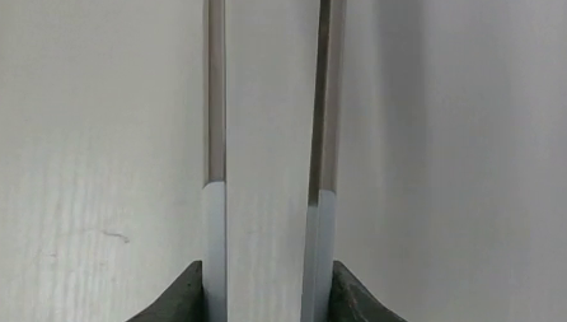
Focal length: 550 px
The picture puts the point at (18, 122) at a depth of 19.8 cm.
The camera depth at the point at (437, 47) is 18.9 cm.
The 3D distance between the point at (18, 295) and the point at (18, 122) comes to 6.3 cm.
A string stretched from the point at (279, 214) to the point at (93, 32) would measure 9.2 cm.
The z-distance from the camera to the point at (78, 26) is 19.7 cm.
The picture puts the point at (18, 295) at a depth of 19.6 cm.
